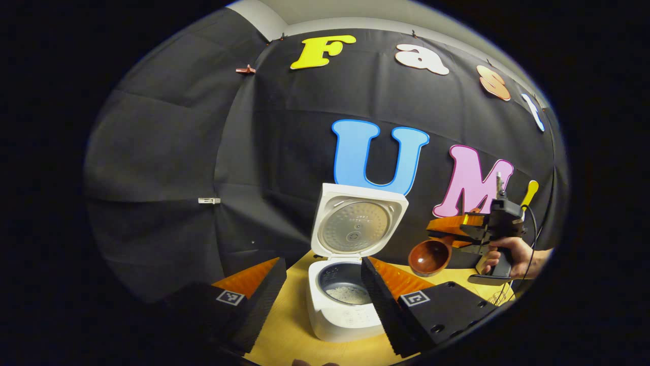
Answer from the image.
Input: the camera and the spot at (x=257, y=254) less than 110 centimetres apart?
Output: yes
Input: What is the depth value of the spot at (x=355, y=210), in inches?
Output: Close to 15.4 inches.
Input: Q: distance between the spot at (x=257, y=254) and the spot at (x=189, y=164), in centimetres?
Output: Around 59.0 centimetres, point to point.
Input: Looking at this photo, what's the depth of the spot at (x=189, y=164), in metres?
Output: I'd estimate 0.454 metres.
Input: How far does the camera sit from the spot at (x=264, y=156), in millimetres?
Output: Close to 662 millimetres.
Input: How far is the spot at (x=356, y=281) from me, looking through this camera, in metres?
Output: It's about 0.447 metres away.
